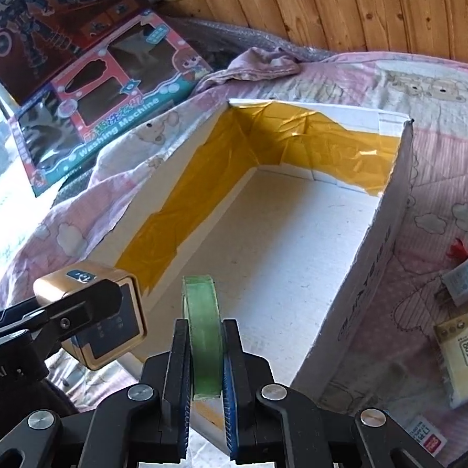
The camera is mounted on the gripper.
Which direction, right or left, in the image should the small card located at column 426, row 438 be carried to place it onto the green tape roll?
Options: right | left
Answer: left
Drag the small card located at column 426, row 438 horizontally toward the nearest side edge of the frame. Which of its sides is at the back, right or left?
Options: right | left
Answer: left
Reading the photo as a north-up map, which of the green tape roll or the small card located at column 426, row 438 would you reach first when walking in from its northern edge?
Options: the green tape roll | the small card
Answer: the green tape roll
